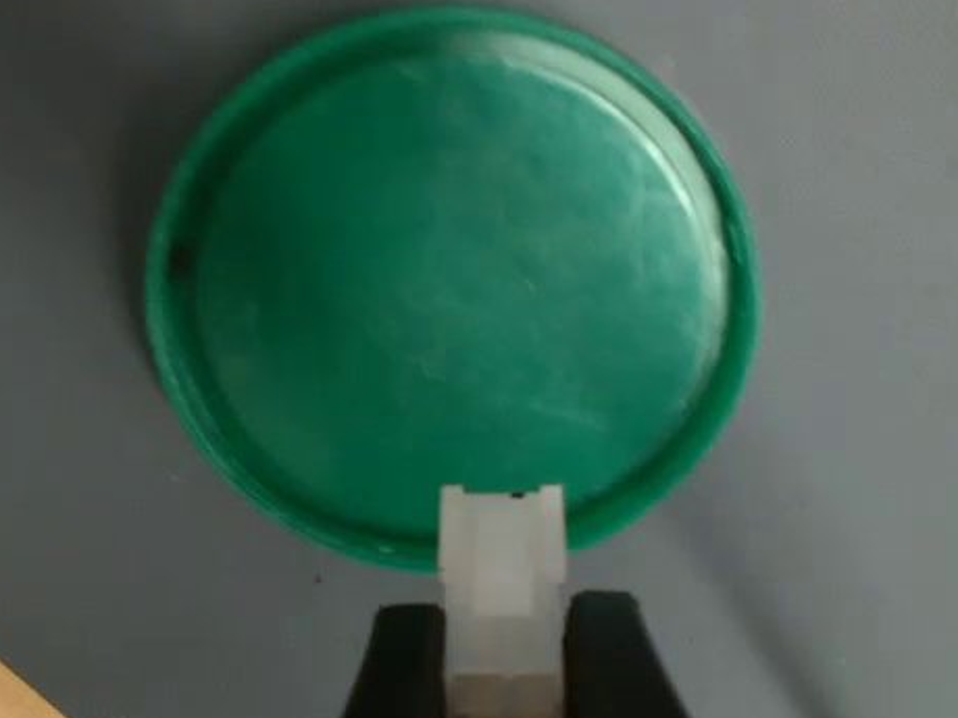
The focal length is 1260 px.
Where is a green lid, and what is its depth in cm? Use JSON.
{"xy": [450, 273], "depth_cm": 18.5}
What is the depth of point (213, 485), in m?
0.20
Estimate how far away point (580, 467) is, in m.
0.20
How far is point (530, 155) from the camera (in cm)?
17.7
